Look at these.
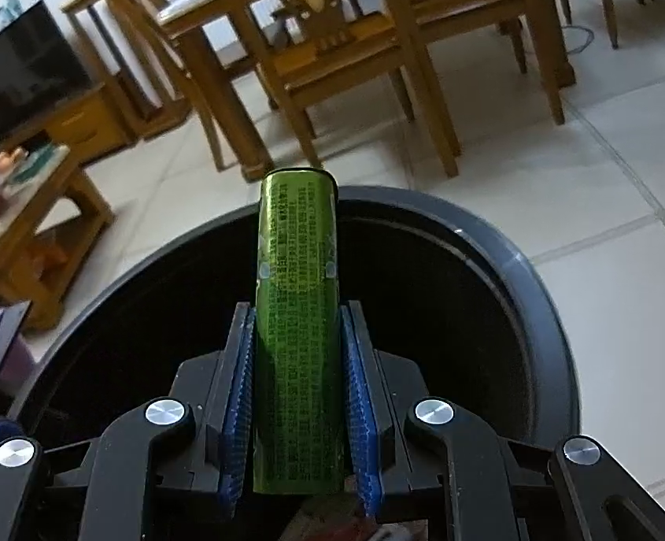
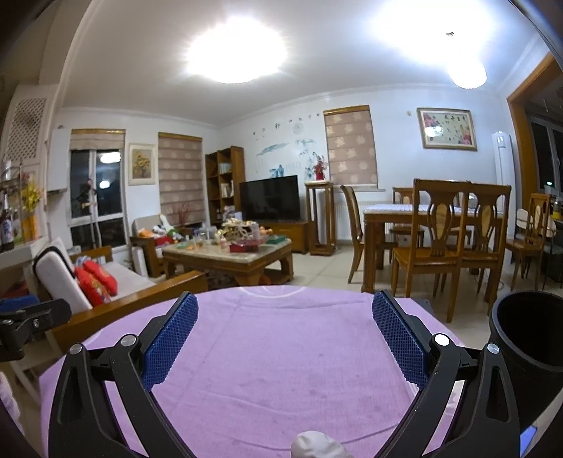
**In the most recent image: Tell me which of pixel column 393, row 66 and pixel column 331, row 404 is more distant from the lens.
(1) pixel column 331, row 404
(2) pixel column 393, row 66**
(2)

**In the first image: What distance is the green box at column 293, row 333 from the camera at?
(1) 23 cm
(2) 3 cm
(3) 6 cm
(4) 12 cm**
(4)

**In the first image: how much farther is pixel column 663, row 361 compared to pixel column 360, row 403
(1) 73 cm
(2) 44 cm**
(1)

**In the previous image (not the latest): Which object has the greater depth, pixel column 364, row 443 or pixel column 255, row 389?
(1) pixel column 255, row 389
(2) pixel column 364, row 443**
(1)

